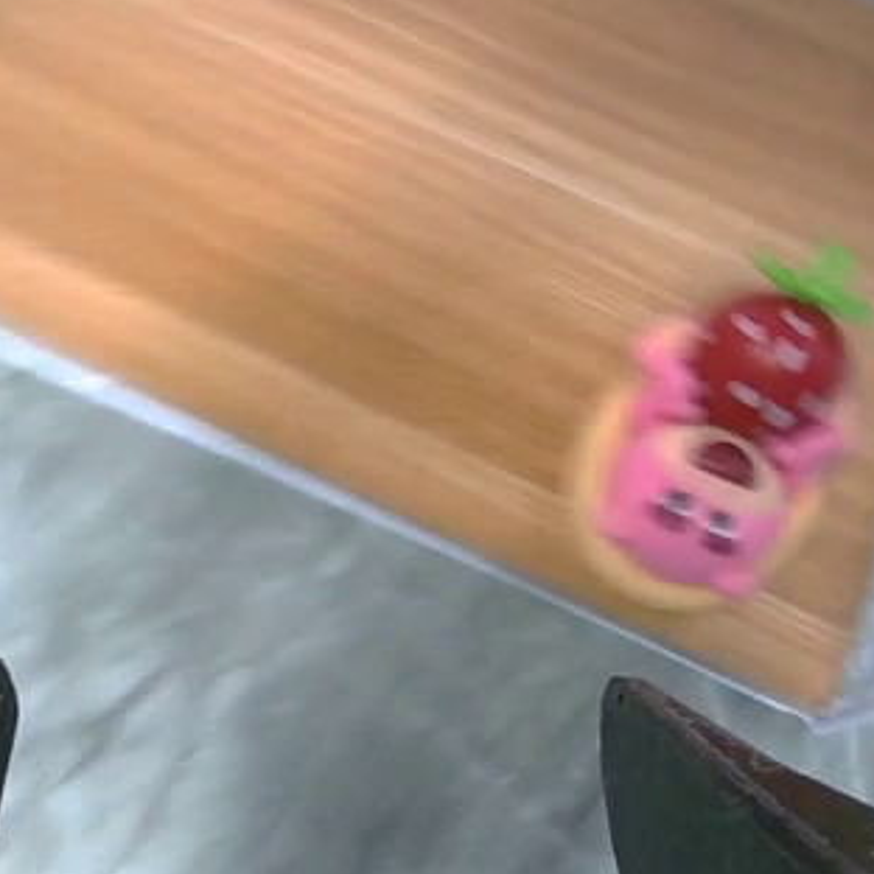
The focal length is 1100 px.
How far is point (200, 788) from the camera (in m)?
0.244
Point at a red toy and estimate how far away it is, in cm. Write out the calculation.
Location: (771, 357)
Opposite edges: (694, 365), (842, 334)
Span in the image = sqrt((842 - 694)^2 + (365 - 334)^2) = 151 px
True span ≈ 2.8 cm
Distance from the camera = focal length * true span / span in the image = 1100 * 2.8 / 151 = 20.4 cm
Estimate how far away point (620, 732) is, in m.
0.139
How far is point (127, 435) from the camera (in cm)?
26.5
